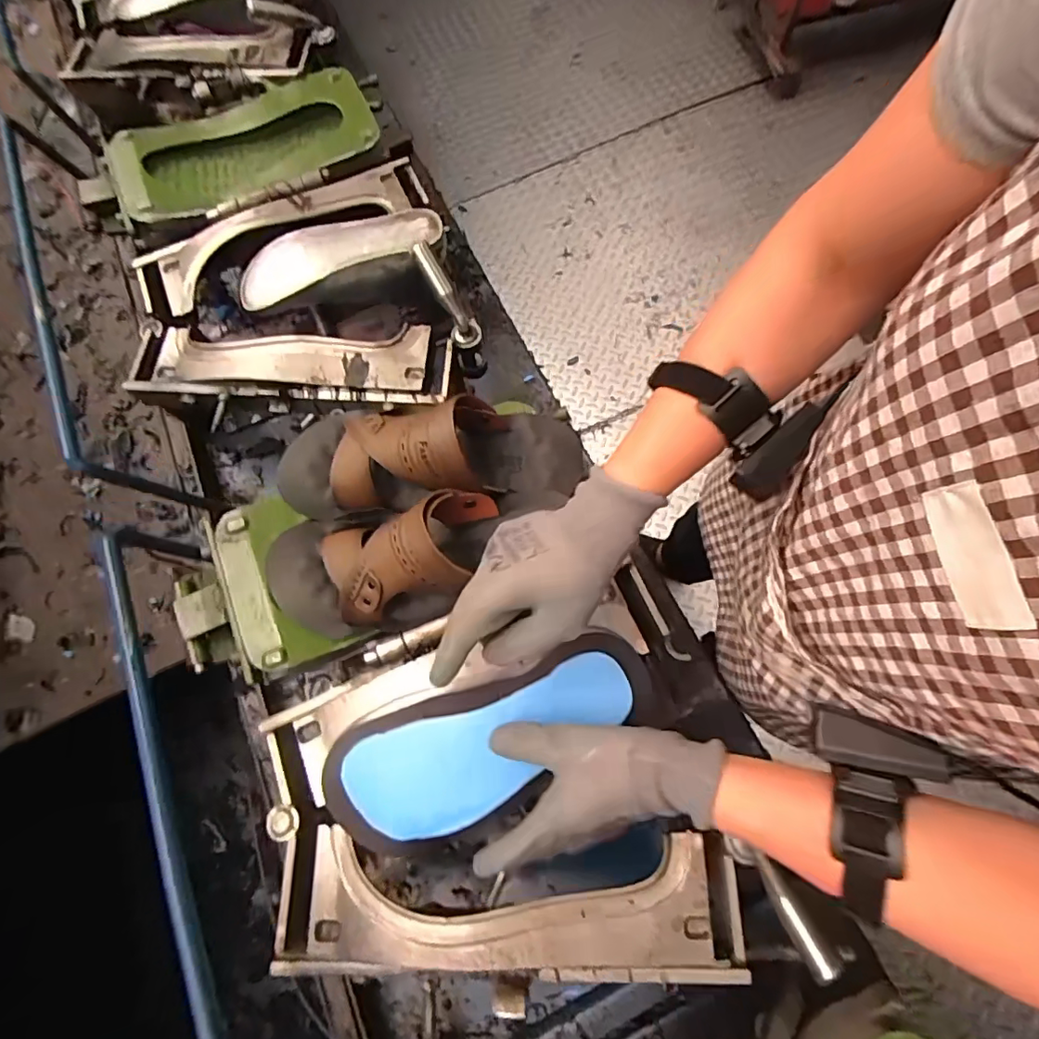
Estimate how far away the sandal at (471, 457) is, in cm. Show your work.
Edges: (277, 469), (586, 455)
Actual span ≈ 28.8 cm
Span in pixels = √((586 − 277)² + (469 − 455)²) = 309 px
Focal length ≈ 520 px
Distance = focal length × actual span / span in pixels = 520 × 28.8 / 309 = 48.5 cm
